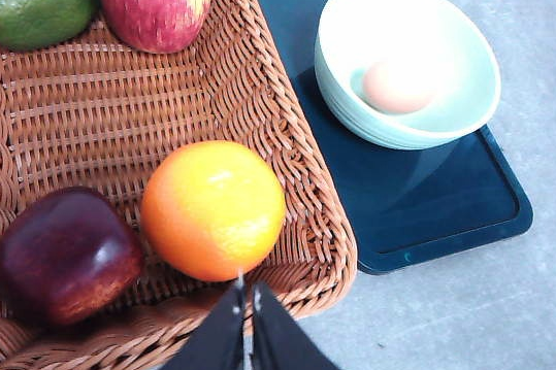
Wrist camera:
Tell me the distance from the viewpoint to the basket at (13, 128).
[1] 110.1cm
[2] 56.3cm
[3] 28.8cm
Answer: 3
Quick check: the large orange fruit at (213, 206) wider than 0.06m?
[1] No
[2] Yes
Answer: 2
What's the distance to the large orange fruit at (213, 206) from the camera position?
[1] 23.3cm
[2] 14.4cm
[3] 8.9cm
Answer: 1
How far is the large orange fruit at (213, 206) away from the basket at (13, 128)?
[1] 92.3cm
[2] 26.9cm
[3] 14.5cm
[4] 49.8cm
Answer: 3
